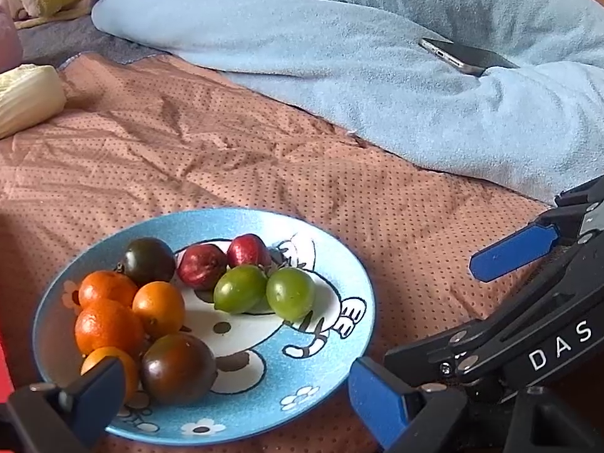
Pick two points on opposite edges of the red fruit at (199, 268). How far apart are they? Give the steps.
True size ≈ 3.2 cm
Endpoints: (187, 286), (215, 245)
Size in pixels = √((215 - 187)² + (286 - 245)²) = 50 px
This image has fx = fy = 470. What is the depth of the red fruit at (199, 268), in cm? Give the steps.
Depth = focal length · true size / size in pixels = 470 · 3.2 / 50 = 30.1 cm
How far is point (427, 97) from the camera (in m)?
0.41
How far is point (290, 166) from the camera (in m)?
0.43
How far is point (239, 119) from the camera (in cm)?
53.2
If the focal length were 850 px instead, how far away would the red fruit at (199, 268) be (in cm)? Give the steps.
Depth = focal length · true size / size in pixels = 850 · 3.2 / 50 = 54.4 cm
